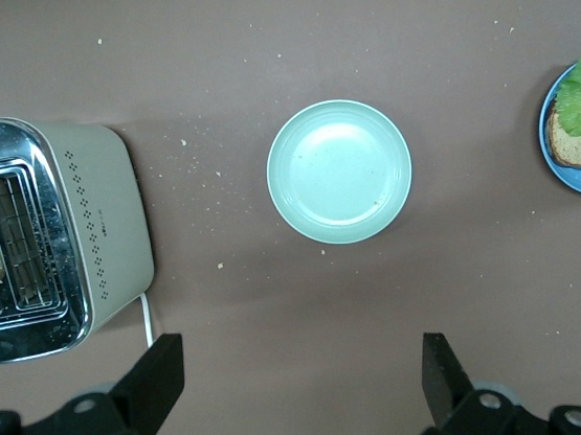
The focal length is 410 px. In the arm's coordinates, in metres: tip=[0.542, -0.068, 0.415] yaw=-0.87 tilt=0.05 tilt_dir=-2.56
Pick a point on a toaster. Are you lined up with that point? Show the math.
Toaster: at (71, 252)
Where the gripper would land: (324, 191)
Gap right in the image ≈ -0.254 m
Gap up in the image ≈ -0.029 m
Image right, in the arm's axes = (cos(yaw), sin(yaw)) = (cos(-0.87), sin(-0.87)) = (0.645, -0.764)
Image up, in the arm's axes = (-sin(yaw), cos(yaw)) = (0.764, 0.645)
Move = gap right × image right + gap up × image up = -0.254 × (0.645, -0.764) + (-0.029) × (0.764, 0.645) = (-0.186, 0.175) m
New position = tip + move = (0.542, -0.068) + (-0.186, 0.175) = (0.356, 0.107) m
Distance to move = √((-0.186)² + 0.175²) = 0.255 m
Lined up (within 0.02 m)? 0.255 ≥ 0.02, so no
